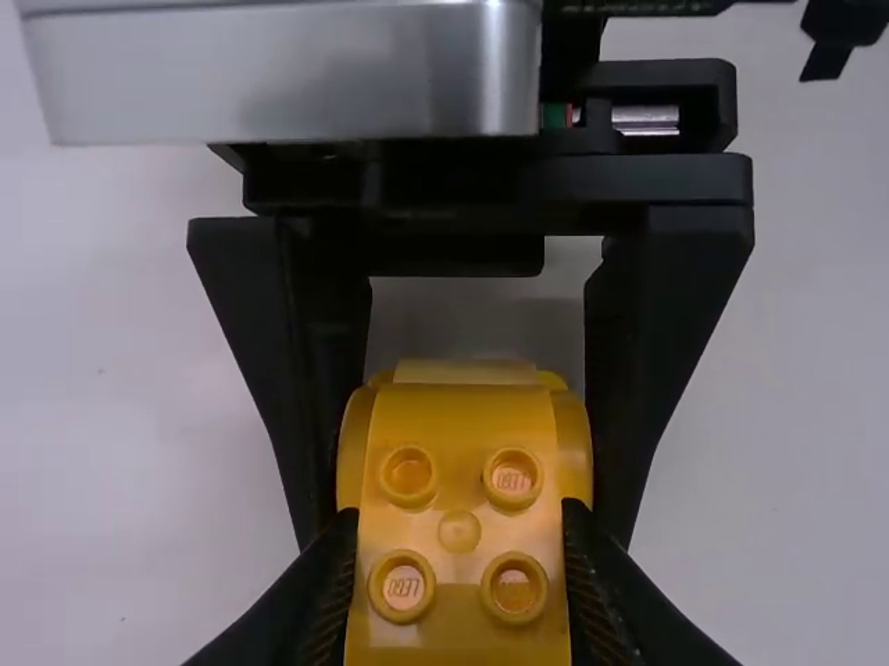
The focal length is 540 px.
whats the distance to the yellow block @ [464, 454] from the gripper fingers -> 1.6 cm.
